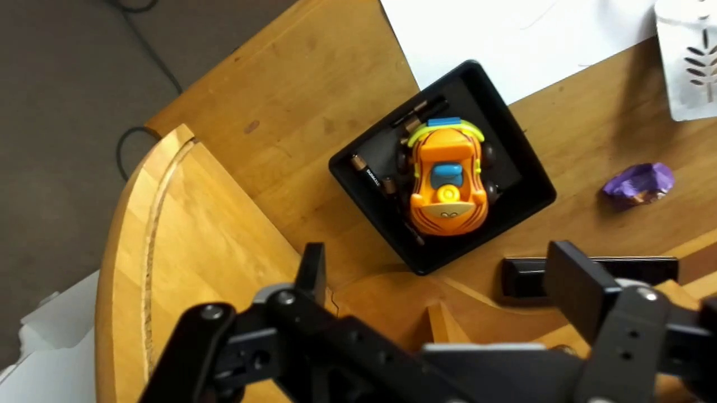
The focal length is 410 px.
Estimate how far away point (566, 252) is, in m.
0.14
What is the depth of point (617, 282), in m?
0.13
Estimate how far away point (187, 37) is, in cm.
112.2
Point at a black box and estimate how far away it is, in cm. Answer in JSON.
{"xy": [516, 172], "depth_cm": 45.1}
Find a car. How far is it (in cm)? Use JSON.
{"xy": [449, 200], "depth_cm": 39.7}
